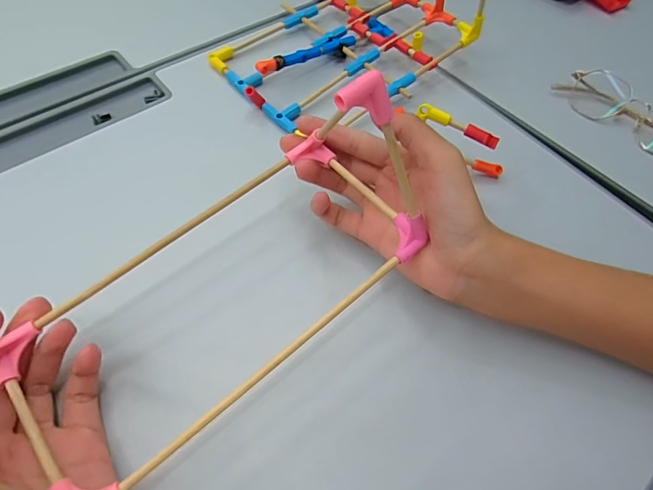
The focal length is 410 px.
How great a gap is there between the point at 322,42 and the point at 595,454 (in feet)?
1.32

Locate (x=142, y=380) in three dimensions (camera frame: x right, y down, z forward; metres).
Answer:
(-0.108, 0.080, 0.254)

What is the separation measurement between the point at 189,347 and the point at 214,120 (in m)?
0.20

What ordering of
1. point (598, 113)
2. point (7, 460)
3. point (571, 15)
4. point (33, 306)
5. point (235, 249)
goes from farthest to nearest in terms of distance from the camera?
1. point (571, 15)
2. point (598, 113)
3. point (235, 249)
4. point (33, 306)
5. point (7, 460)

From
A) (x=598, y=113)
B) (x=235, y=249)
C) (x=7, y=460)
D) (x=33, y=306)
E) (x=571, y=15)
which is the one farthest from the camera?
(x=571, y=15)

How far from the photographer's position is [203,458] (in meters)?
0.23

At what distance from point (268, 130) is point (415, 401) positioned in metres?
0.25

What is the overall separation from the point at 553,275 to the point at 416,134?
4.48 inches

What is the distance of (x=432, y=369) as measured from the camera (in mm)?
252

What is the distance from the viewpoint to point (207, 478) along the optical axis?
0.750 feet

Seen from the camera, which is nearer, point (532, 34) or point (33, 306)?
point (33, 306)

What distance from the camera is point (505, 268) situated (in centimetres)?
22.4

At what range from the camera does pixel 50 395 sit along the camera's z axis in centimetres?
24.1

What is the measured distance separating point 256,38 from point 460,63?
0.694 ft

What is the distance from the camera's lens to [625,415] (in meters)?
0.23

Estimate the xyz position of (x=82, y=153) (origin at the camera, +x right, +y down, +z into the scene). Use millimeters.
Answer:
(-194, -73, 349)

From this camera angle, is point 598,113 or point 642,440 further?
point 598,113

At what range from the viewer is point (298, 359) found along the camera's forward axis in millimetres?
259

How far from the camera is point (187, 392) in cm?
25.1

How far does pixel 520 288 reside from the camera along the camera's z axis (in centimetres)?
22.6

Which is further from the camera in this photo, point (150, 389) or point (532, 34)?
point (532, 34)

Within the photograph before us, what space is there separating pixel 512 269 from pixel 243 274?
6.98 inches

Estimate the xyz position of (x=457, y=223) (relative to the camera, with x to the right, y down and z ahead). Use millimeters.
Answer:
(74, -12, 222)
